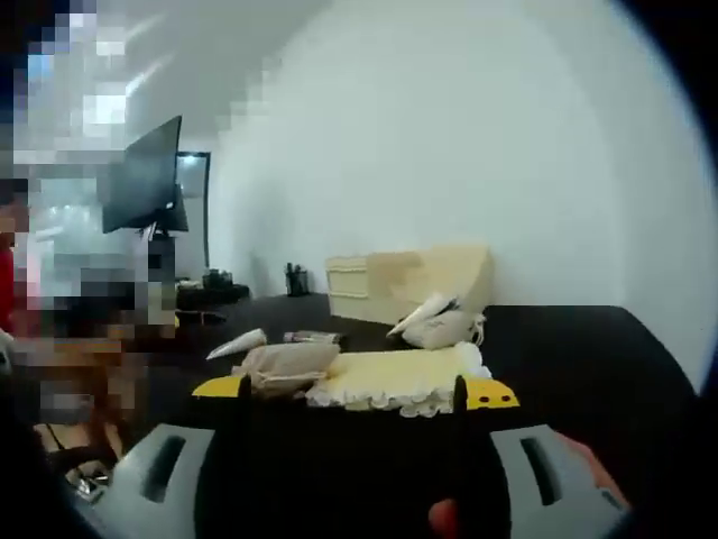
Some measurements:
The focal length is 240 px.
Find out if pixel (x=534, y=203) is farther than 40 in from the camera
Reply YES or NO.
NO
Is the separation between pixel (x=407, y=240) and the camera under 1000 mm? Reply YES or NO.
YES
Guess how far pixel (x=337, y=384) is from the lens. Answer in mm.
approximately 220 mm
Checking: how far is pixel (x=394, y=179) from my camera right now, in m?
approximately 0.692 m
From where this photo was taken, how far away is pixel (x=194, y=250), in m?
approximately 2.258 m
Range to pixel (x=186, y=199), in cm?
approximately 215.7 cm
